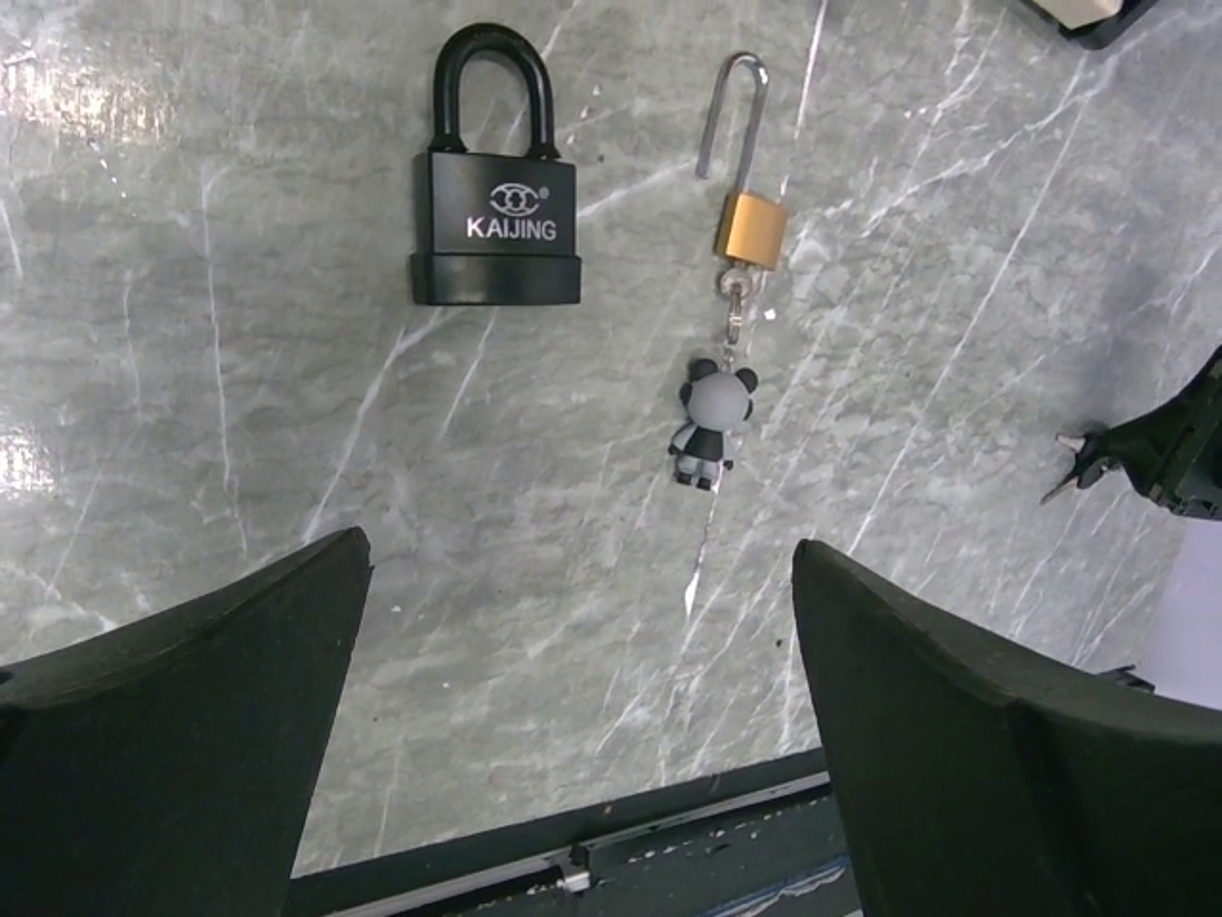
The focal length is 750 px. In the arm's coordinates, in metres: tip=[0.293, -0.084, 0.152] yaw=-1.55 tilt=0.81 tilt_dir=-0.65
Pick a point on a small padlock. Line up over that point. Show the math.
Small padlock: at (753, 220)
Where the gripper would land: (378, 417)
Offset right in the image ~ 0.156 m
Offset up in the image ~ 0.070 m
Image right, in the arm's axes = (cos(yaw), sin(yaw)) = (cos(-1.55), sin(-1.55)) = (0.021, -1.000)
Image up, in the arm's axes = (-sin(yaw), cos(yaw)) = (1.000, 0.021)
Move = offset right * image right + offset up * image up = 0.156 * (0.021, -1.000) + 0.070 * (1.000, 0.021) = (0.073, -0.155) m
Target = tip + move = (0.293, -0.084) + (0.073, -0.155) = (0.366, -0.239) m
Length of the move = sqrt(0.073**2 + (-0.155)**2) = 0.171 m
Already lined up (within 0.02 m)? 0.171 >= 0.02, so no
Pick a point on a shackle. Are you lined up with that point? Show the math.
Shackle: at (485, 37)
Where the gripper would land: (378, 417)
Offset right in the image ~ 0.038 m
Offset up in the image ~ 0.123 m
Image right, in the arm's axes = (cos(yaw), sin(yaw)) = (cos(-1.55), sin(-1.55)) = (0.021, -1.000)
Image up, in the arm's axes = (-sin(yaw), cos(yaw)) = (1.000, 0.021)
Move = offset right * image right + offset up * image up = 0.038 * (0.021, -1.000) + 0.123 * (1.000, 0.021) = (0.124, -0.035) m
Target = tip + move = (0.293, -0.084) + (0.124, -0.035) = (0.417, -0.119) m
Length of the move = sqrt(0.124**2 + (-0.035)**2) = 0.129 m
Lined up (within 0.02 m)? 0.129 >= 0.02, so no
